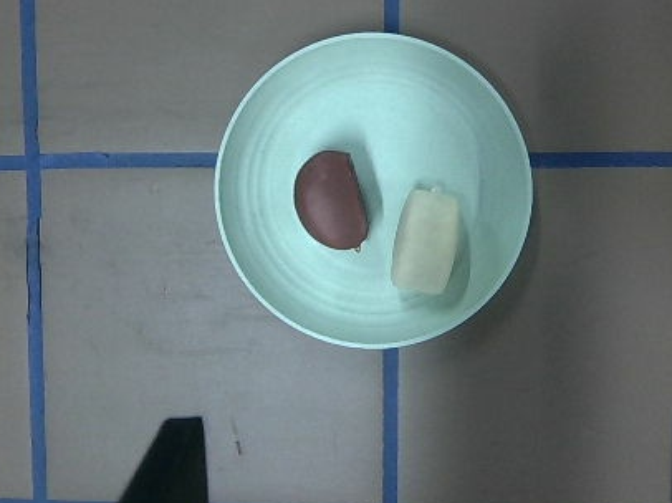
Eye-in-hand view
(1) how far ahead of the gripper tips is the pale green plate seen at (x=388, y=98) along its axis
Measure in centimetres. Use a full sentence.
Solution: In the gripper's forward direction, the gap from the tips to the pale green plate seen at (x=388, y=98) measures 34.7 cm.
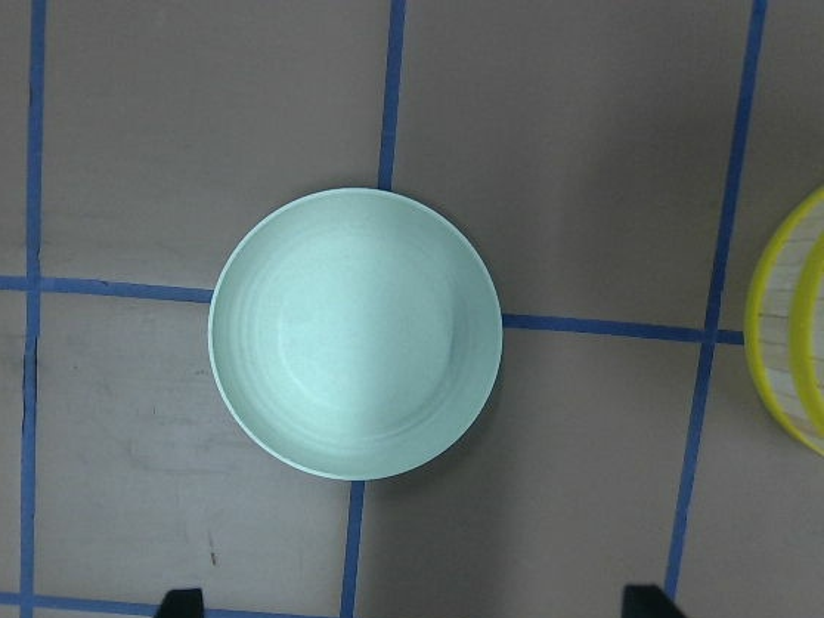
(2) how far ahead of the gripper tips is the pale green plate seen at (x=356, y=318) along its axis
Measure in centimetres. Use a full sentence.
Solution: In the gripper's forward direction, the gap from the tips to the pale green plate seen at (x=356, y=318) measures 33.2 cm.
